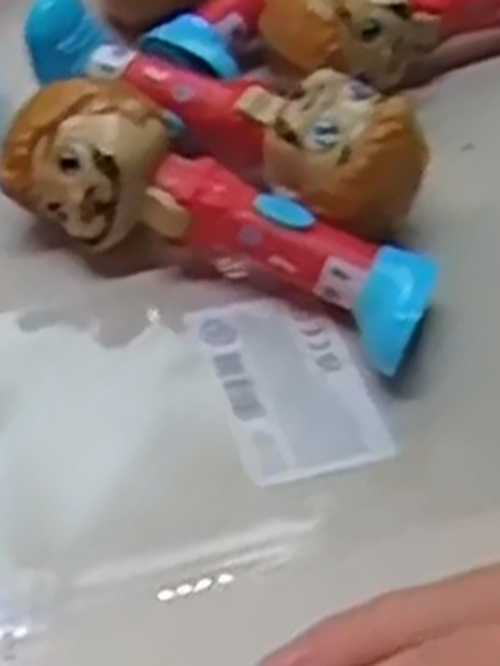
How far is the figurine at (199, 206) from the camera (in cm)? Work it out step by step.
Endpoints: (16, 113), (413, 343)
Real size ≈ 12.4 cm
Size in the image = √((413 - 16)² + (343 - 113)²) = 459 px
Focal length ≈ 1420 px
Distance from the camera = focal length · real size / size in the image = 1420 · 12.4 / 459 = 38.4 cm
